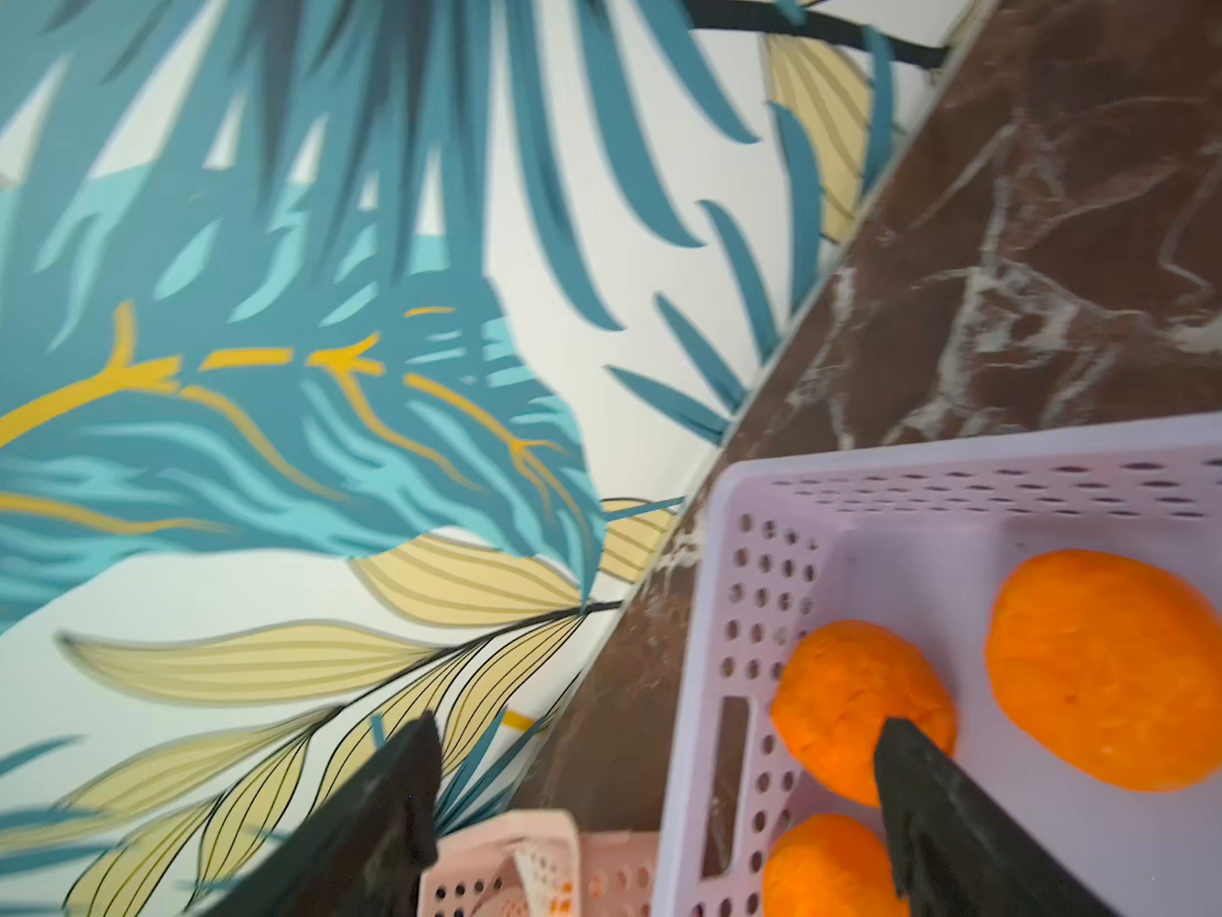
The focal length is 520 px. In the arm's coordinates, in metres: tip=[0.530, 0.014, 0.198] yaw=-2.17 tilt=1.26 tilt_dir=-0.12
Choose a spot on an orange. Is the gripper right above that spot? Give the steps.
Orange: at (1116, 663)
Spot straight below the gripper: (1056, 768)
Error right in the picture ≈ 0.039 m
Error up in the picture ≈ 0.023 m
Picture right, in the arm's axes = (cos(yaw), sin(yaw)) = (cos(-2.17), sin(-2.17)) = (-0.564, -0.826)
Picture up, in the arm's axes = (-sin(yaw), cos(yaw)) = (0.826, -0.564)
Move = error right · picture right + error up · picture up = 0.039 · (-0.564, -0.826) + 0.023 · (0.826, -0.564) = (-0.003, -0.045) m
Goal = tip + move = (0.530, 0.014) + (-0.003, -0.045) = (0.527, -0.031) m
Length of the move = √((-0.003)² + (-0.045)²) = 0.045 m
Lined up (within 0.02 m)? 0.045 ≥ 0.02, so no
